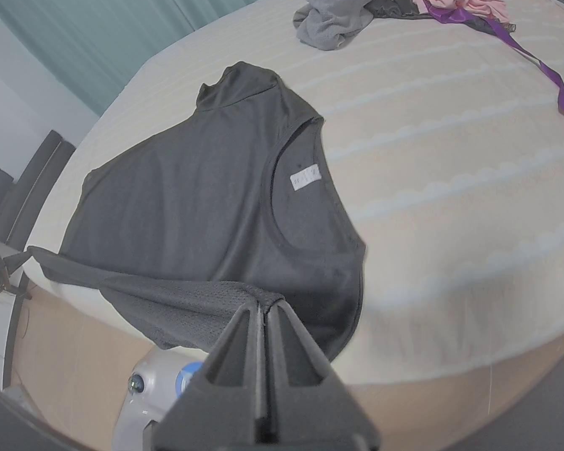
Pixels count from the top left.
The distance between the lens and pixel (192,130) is 34.1 centimetres.
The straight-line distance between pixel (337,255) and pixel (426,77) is 27.0 centimetres.
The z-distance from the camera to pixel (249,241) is 21.8 centimetres.
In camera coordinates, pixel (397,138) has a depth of 21.0 centimetres.
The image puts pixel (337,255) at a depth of 18.5 centimetres.
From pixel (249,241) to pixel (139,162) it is 32.5 centimetres.
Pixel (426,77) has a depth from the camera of 22.5 centimetres.
